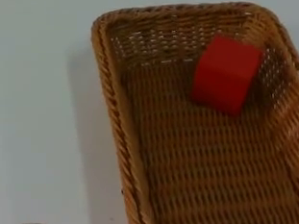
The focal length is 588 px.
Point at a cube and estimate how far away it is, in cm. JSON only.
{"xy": [225, 73], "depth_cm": 53.5}
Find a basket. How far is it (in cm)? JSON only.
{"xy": [111, 102], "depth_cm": 51.6}
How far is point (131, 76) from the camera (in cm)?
61.1
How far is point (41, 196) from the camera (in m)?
0.522
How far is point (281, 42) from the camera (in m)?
0.569
